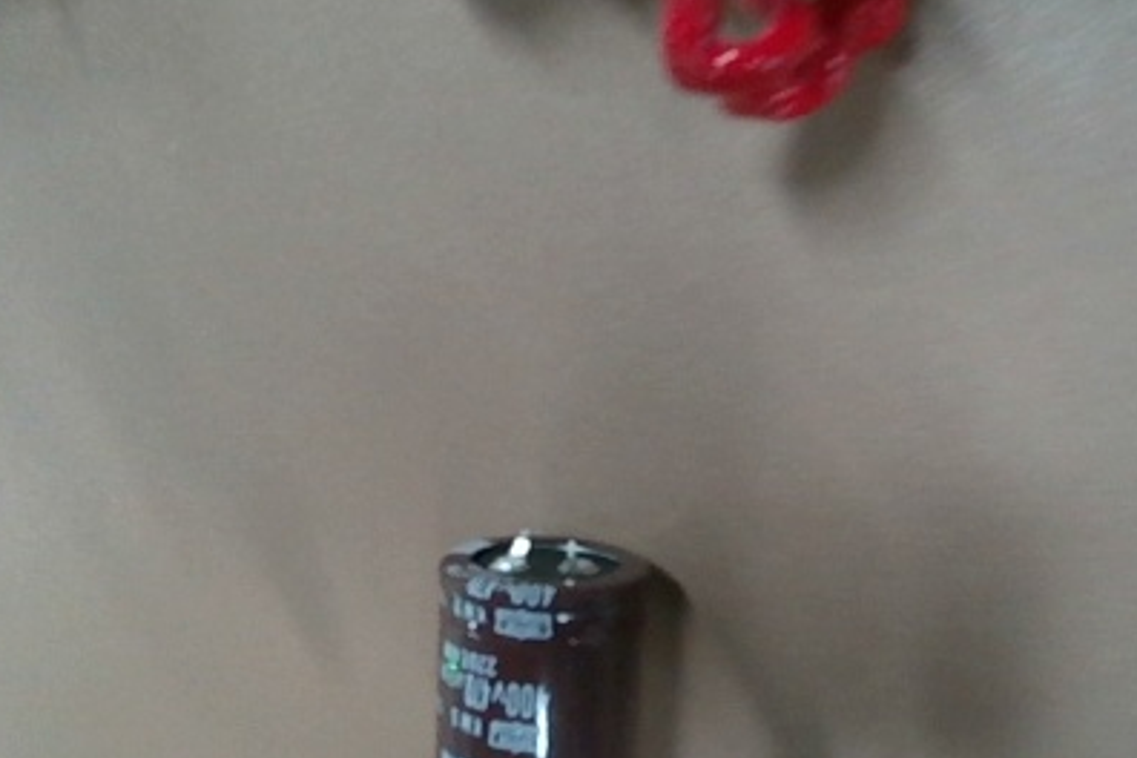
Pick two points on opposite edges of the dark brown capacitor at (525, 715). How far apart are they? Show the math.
True span ≈ 2.9 cm
Edges: (436, 712), (637, 721)
Span in the image = √((637 − 436)² + (721 − 712)²) = 201 px
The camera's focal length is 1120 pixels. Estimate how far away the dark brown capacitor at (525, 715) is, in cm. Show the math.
Distance from the camera = focal length × true span ÷ span in the image = 1120 × 2.9 ÷ 201 = 16.2 cm
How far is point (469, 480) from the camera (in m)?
0.18
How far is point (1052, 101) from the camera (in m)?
0.14
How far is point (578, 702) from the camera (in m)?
0.15
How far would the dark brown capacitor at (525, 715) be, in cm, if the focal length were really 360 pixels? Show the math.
Distance from the camera = focal length × true span ÷ span in the image = 360 × 2.9 ÷ 201 = 5.2 cm
